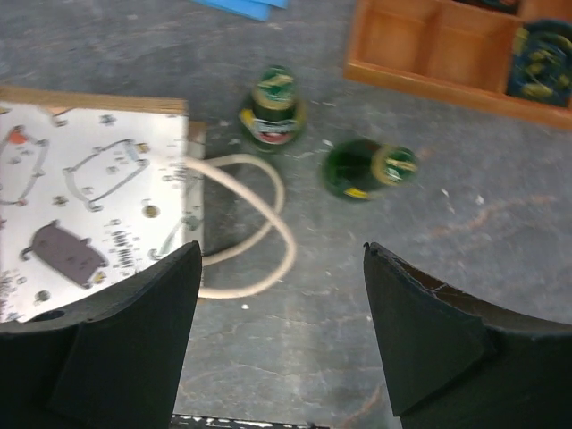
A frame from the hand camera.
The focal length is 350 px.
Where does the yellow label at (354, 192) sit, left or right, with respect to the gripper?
right
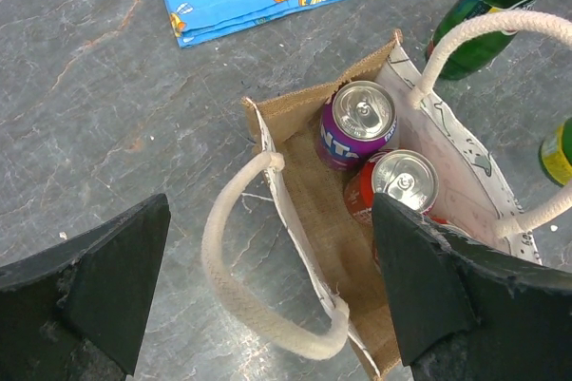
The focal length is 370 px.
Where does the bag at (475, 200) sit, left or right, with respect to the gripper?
right
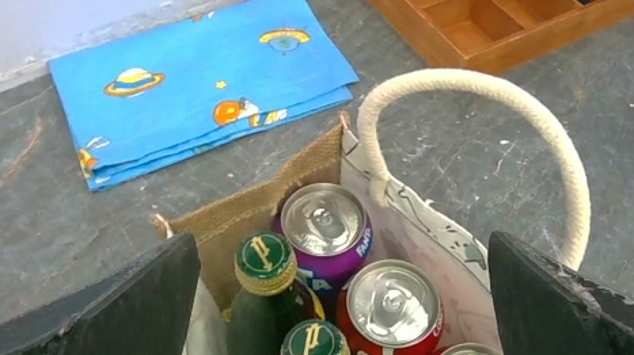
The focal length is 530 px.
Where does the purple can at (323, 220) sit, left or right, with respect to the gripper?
left
